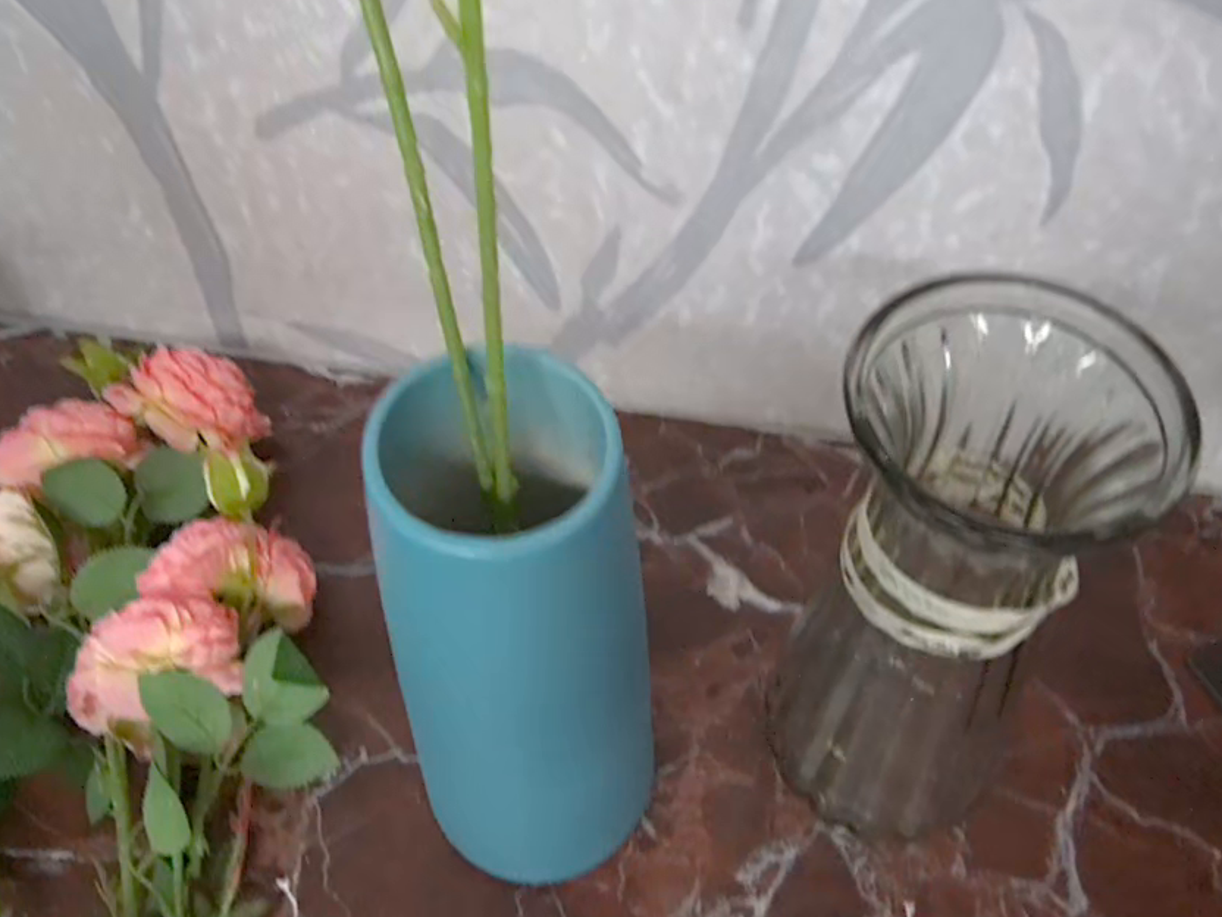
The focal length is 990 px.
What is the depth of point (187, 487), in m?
0.51
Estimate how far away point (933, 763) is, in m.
0.38
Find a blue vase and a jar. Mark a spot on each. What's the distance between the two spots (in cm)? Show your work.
Blue vase: at (516, 620), depth ≈ 26.9 cm
Jar: at (1015, 400), depth ≈ 32.1 cm
Difference across the image ≈ 16.8 cm
Depth difference = 32.1 - 26.9 = 5.2 cm
Distance = sqrt(difference across the image^2 + depth difference^2) = sqrt(16.8^2 + 5.2^2) = 17.6 cm
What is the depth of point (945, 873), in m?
0.43
